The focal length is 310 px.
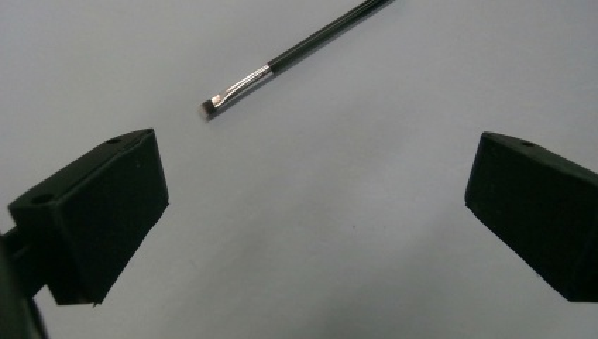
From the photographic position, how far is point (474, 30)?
189mm

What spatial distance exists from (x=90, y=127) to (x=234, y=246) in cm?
11.5

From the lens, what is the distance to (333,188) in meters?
0.169

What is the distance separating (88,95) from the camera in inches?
7.45

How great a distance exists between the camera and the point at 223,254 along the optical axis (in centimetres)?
16.2

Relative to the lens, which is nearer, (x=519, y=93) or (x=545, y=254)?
(x=545, y=254)

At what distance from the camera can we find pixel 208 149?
177 mm

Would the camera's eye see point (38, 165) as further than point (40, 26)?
No

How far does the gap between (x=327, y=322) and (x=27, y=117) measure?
21.4cm

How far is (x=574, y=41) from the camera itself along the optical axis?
0.184m

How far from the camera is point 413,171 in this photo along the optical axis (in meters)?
0.169

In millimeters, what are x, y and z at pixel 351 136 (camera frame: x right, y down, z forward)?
(31, -19, 176)

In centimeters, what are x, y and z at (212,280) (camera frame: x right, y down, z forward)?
(-4.5, 5.8, 15.9)

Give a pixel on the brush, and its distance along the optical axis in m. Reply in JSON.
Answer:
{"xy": [296, 57], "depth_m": 0.190}

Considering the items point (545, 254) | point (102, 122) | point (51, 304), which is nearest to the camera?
point (545, 254)

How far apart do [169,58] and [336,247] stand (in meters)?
0.155

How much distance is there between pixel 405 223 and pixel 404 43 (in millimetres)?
111

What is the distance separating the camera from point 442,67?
184mm
